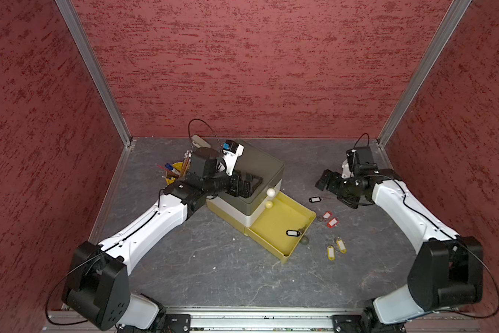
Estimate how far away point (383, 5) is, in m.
0.83
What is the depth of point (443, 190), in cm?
90.1
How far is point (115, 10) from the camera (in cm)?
84.0
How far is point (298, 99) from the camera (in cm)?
110.1
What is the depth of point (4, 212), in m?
0.63
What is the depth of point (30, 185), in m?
0.70
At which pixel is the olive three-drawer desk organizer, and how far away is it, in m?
(241, 212), 0.829 m
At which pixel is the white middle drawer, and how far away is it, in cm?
(228, 206), 85.1 cm
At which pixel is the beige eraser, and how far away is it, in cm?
(196, 140), 118.4 cm
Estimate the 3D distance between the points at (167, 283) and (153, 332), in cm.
18.2
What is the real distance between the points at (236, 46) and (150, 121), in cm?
52.5
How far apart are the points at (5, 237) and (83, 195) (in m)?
0.32
